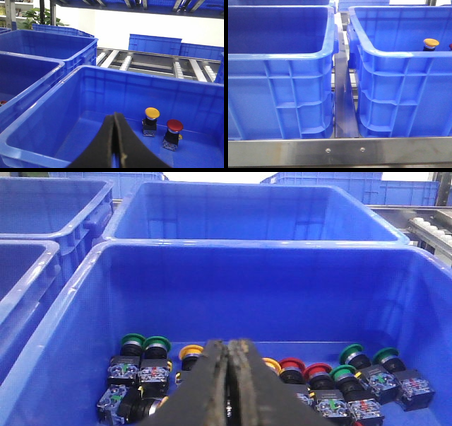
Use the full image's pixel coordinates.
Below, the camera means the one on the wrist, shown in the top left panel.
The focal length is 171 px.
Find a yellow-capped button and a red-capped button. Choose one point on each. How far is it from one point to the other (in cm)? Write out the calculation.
Yellow-capped button: at (151, 121), depth: about 42.8 cm
Red-capped button: at (173, 134), depth: about 39.3 cm
Difference in the image plane: about 4.7 cm
Depth difference = 42.8 - 39.3 = 3.5 cm
Total distance = sqrt(difference in the image plane^2 + depth difference^2) = sqrt(4.7^2 + 3.5^2) = 5.9 cm
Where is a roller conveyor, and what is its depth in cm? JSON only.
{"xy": [154, 64], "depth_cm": 98.0}
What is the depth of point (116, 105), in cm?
49.4
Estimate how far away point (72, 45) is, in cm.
77.0
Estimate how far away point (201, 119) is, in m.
0.448
